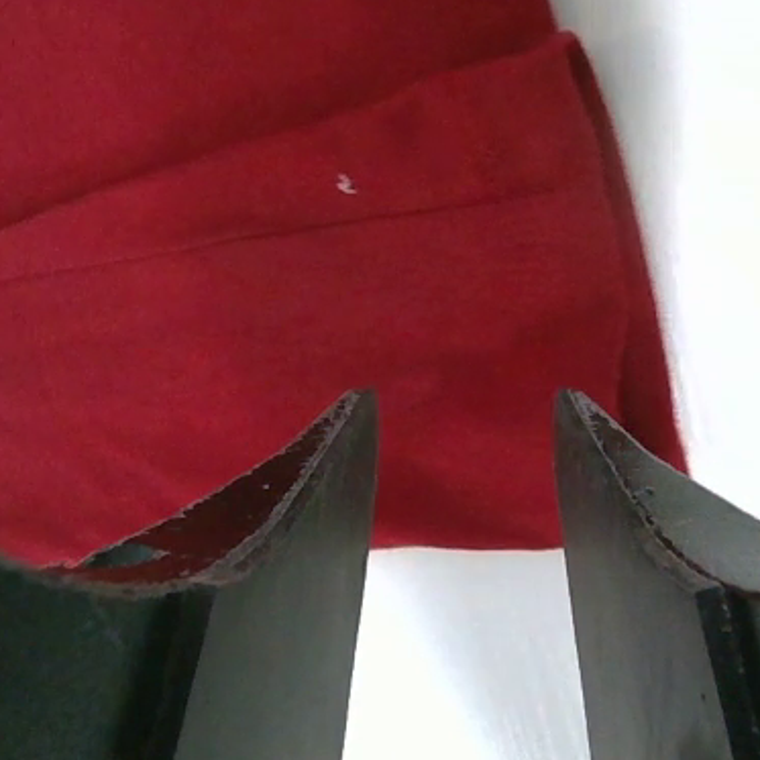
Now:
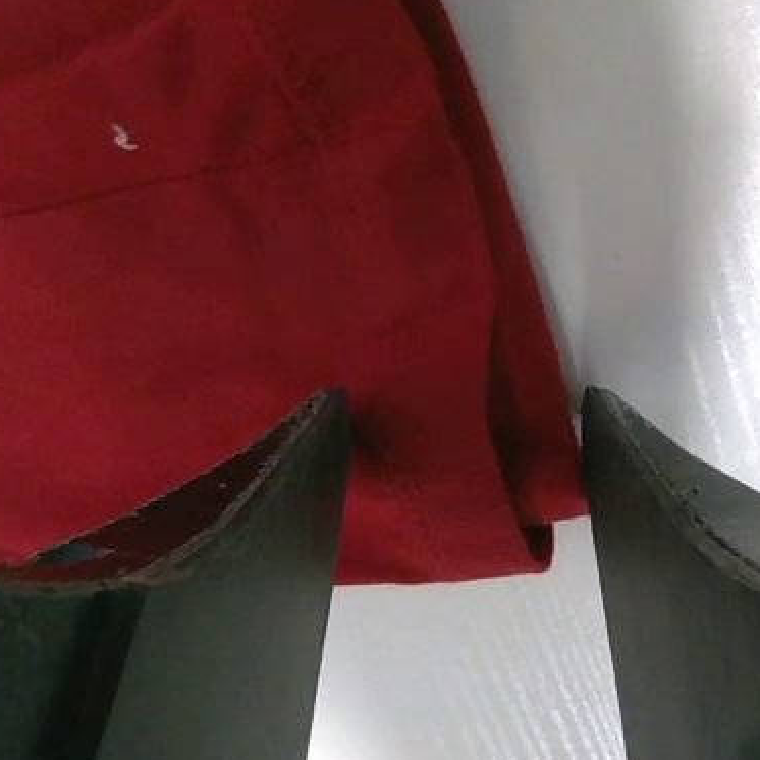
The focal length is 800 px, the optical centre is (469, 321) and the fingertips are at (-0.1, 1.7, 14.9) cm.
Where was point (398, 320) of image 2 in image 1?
[546, 335]
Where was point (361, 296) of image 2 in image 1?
[519, 318]
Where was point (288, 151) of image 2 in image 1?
[474, 201]
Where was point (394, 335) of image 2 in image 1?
[541, 346]
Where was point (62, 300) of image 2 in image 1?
[276, 307]
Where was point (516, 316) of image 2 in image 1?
[639, 339]
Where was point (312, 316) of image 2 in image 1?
[477, 333]
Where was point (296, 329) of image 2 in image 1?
[462, 342]
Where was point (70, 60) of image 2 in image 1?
[316, 125]
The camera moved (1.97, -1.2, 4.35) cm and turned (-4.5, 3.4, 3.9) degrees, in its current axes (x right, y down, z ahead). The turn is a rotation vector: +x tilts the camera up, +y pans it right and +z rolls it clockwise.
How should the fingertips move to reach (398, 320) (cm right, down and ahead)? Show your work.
Same point in image 1: (546, 335)
Lens distortion: small
Without the rotation = (546, 335) rotated by (4.5, -3.4, -3.9) degrees = (497, 269)
Disparity in x = 497 − 398 = 99 px
Pixels from centre = 497 − 469 = 28 px
Depth = (focal length × move right − pixels from centre × move ahead) / disparity = (800 × 1.97 − 28 × 4.35) / 99 = (1576 − 121.8) / 99 = 1454.2 / 99 = 14.7 cm
Right of the camera = (x − centre x) × depth / focal length = (398 − 469) × 14.7 / 800 = -1.3 cm
Down from the camera = (y − centre y) × depth / focal length = (320 − 321) × 14.7 / 800 = 0.0 cm
From the fingertips = (right, down, depth) − fingertips = (-1.3, 0.0, 14.7) − (-0.1, 1.7, 14.9) = (-1.2, -1.7, -0.2) cm
Is that point where the fingertips would close? maybe
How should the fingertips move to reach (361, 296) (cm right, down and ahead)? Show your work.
Same point in image 1: (519, 318)
Lens distortion: small
Without the rotation = (519, 318) rotated by (4.5, -3.4, -3.9) degrees = (469, 253)
Disparity in x = 469 − 361 = 108 px
Pixels from centre = 469 − 469 = 0 px
Depth = (focal length × move right − pixels from centre × move ahead) / disparity = (800 × 1.97 − 0 × 4.35) / 108 = (1576 − 0) / 108 = 1576 / 108 = 14.6 cm
Right of the camera = (x − centre x) × depth / focal length = (361 − 469) × 14.6 / 800 = -2.0 cm
Down from the camera = (y − centre y) × depth / focal length = (296 − 321) × 14.6 / 800 = -0.5 cm
From the fingertips = (right, down, depth) − fingertips = (-2.0, -0.5, 14.6) − (-0.1, 1.7, 14.9) = (-1.9, -2.2, -0.3) cm
Is that point where the fingertips would close? maybe
